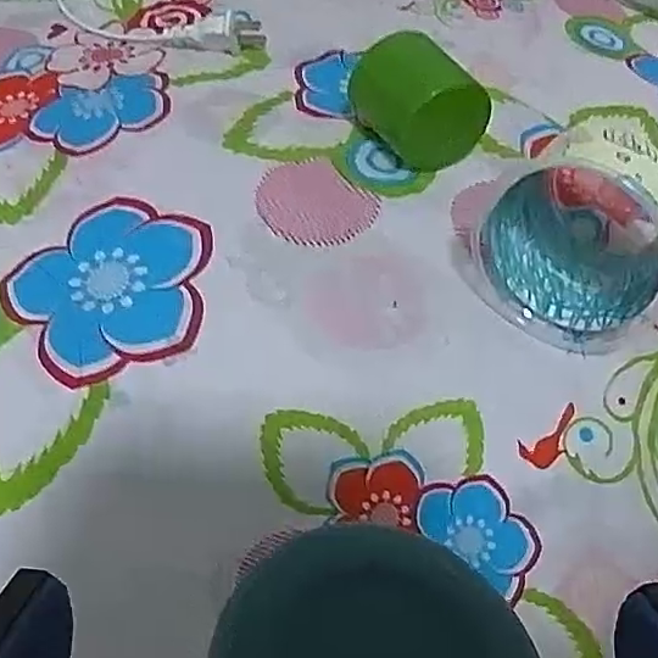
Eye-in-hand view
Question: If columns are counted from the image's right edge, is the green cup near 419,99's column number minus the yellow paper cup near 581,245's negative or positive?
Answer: positive

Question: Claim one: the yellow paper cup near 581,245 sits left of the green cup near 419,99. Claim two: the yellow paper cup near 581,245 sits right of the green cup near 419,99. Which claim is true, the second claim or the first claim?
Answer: the second claim

